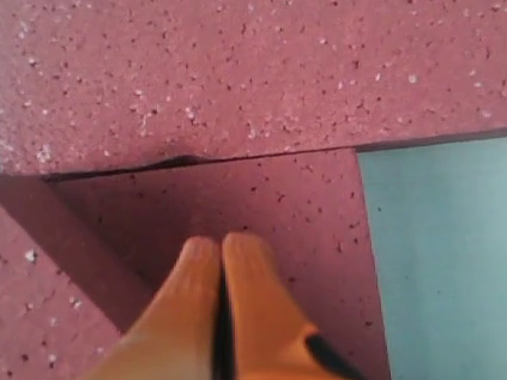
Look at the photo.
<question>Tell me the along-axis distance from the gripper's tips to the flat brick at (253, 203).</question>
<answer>Roughly 68 millimetres.</answer>
